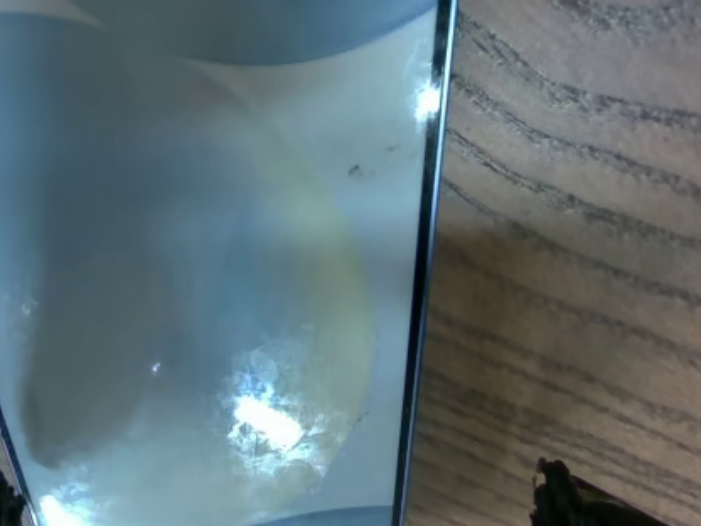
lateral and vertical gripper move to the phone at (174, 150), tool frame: left: 1.4 cm, up: 5.7 cm
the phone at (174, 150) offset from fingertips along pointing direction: 1.1 cm
